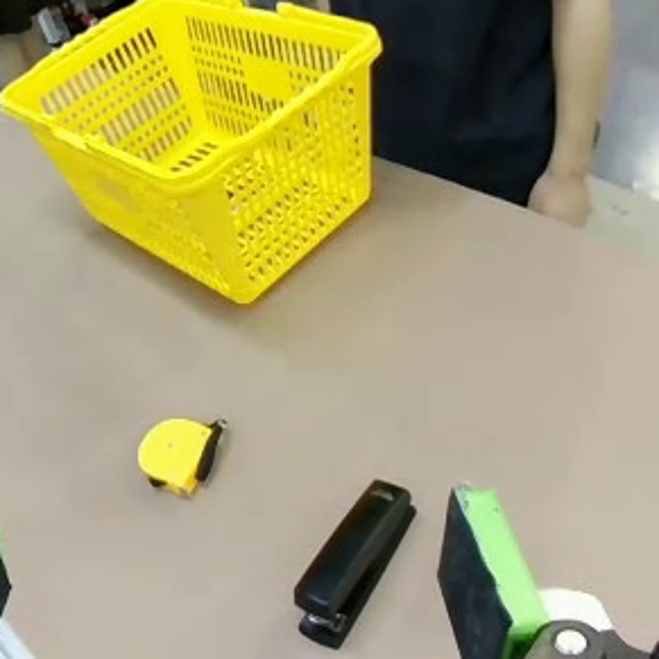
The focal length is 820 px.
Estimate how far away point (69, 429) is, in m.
0.733
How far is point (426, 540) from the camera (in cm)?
55.0
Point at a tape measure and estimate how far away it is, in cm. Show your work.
Pixel: (177, 456)
Edge pixels: (138, 453), (215, 460)
Span in the image = sqrt((215 - 138)^2 + (460 - 453)^2) = 77 px
True span: about 6.4 cm
Depth = focal length * true span / span in the image = 820 * 6.4 / 77 = 68.2 cm
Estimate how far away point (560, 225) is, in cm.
73.4
